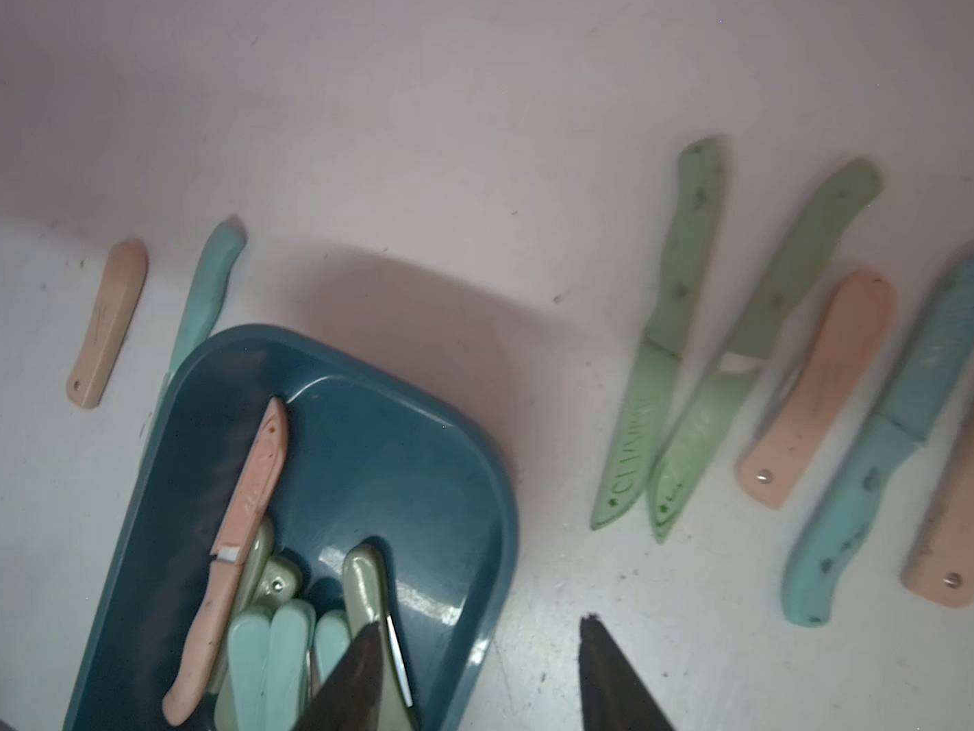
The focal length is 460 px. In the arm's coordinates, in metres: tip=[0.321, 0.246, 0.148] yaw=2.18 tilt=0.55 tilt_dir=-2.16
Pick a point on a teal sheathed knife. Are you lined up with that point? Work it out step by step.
Teal sheathed knife: at (898, 427)
Spot straight below the gripper: (552, 509)
Gap right in the image ≈ 0.146 m
Gap up in the image ≈ 0.040 m
Image right, in the arm's axes = (cos(yaw), sin(yaw)) = (cos(2.18), sin(2.18)) = (-0.572, 0.820)
Image up, in the arm's axes = (-sin(yaw), cos(yaw)) = (-0.820, -0.572)
Move = gap right × image right + gap up × image up = 0.146 × (-0.572, 0.820) + 0.040 × (-0.820, -0.572) = (-0.116, 0.097) m
New position = tip + move = (0.321, 0.246) + (-0.116, 0.097) = (0.205, 0.343) m
Length of the move = √((-0.116)² + 0.097²) = 0.151 m
Lined up (within 0.02 m)? 0.151 ≥ 0.02, so no
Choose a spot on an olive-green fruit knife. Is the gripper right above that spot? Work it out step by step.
Olive-green fruit knife: at (701, 170)
Spot straight below the gripper: (552, 509)
Gap right in the image ≈ 0.068 m
Gap up in the image ≈ 0.149 m
Image right, in the arm's axes = (cos(yaw), sin(yaw)) = (cos(2.18), sin(2.18)) = (-0.572, 0.820)
Image up, in the arm's axes = (-sin(yaw), cos(yaw)) = (-0.820, -0.572)
Move = gap right × image right + gap up × image up = 0.068 × (-0.572, 0.820) + 0.149 × (-0.820, -0.572) = (-0.161, -0.029) m
New position = tip + move = (0.321, 0.246) + (-0.161, -0.029) = (0.160, 0.217) m
Length of the move = √((-0.161)² + (-0.029)²) = 0.164 m
Lined up (within 0.02 m)? 0.164 ≥ 0.02, so no
